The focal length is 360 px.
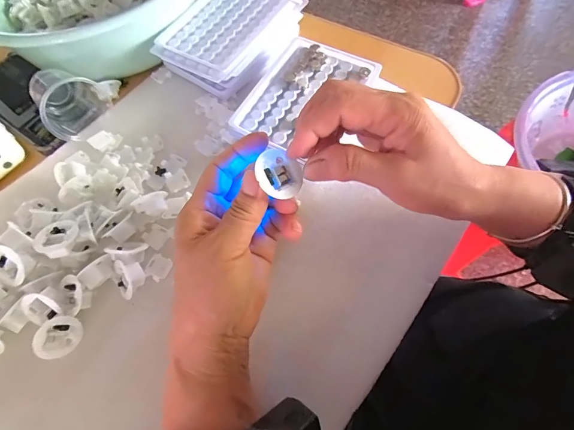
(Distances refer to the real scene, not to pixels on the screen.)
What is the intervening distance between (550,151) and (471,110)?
718mm

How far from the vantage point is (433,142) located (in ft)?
0.67

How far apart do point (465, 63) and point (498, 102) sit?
20.9 cm

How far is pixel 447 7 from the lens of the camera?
59.46 inches

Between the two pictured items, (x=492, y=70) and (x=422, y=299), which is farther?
(x=492, y=70)

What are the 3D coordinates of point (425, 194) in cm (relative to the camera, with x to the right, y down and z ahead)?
(8.3, -1.2, 21.2)

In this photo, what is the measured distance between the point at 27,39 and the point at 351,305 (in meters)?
0.38

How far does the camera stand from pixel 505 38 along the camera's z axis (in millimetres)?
1390

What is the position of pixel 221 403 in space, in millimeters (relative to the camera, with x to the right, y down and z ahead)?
(-38, 111, 210)

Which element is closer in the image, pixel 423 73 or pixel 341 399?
pixel 341 399

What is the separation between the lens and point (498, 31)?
1415 mm

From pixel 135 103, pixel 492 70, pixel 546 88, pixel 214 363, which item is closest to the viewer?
pixel 214 363

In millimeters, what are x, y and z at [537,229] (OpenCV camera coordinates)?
(176, 10, 251)

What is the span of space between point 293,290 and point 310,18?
34.8cm

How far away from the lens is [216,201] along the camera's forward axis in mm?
238

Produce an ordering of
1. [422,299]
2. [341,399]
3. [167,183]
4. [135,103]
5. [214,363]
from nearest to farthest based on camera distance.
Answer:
[214,363] < [341,399] < [422,299] < [167,183] < [135,103]

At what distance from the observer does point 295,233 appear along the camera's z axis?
0.22 meters

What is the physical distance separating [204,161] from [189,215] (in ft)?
0.45

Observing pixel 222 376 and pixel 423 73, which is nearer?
pixel 222 376

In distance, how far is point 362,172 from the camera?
0.21 m

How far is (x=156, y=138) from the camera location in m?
0.37

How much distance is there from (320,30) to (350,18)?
4.078ft

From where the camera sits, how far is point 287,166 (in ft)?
0.76
